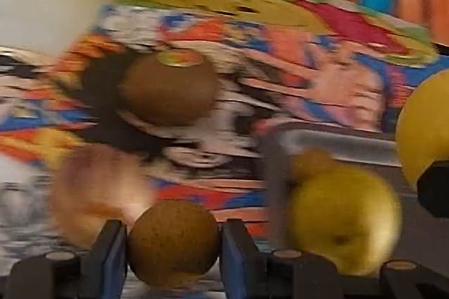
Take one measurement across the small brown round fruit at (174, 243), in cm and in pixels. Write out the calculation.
Actual size ≈ 2.6 cm
Opposite edges: (174, 200), (174, 288)
Size in pixels = 288 - 200 = 88 px
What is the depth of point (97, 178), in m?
0.223
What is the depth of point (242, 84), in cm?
43.1
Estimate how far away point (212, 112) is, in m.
0.381
